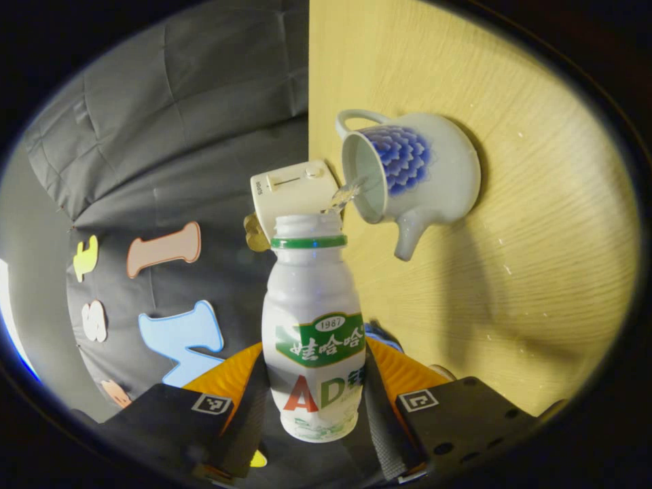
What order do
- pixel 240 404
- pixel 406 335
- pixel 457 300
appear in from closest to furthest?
1. pixel 240 404
2. pixel 457 300
3. pixel 406 335

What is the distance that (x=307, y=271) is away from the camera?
0.096 metres

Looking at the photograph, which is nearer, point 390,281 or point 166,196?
point 390,281

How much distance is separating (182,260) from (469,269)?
690 millimetres

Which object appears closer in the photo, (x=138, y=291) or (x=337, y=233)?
(x=337, y=233)

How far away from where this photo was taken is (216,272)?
1.842 feet

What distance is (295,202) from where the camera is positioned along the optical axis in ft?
1.321

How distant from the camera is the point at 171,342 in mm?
446

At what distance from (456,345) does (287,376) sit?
0.178 m

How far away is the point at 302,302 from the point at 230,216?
633 mm

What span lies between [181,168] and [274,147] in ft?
1.225

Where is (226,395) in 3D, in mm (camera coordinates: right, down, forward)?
(-43, 75, 66)

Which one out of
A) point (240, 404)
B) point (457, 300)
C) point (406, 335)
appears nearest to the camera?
point (240, 404)

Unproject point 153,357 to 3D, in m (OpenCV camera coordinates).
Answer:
(-0.516, 0.389, 0.417)

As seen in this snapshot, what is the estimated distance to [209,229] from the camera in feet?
2.016

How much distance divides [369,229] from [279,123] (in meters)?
0.649

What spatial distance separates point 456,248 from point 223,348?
57.7 cm

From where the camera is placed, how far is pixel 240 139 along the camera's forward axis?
0.689m

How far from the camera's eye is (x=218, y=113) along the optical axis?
569 mm

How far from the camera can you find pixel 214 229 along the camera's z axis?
615mm

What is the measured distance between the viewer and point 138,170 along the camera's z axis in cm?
60.3

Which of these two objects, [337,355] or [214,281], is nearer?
[337,355]

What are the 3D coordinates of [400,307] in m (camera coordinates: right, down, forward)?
(0.112, 0.106, 0.303)
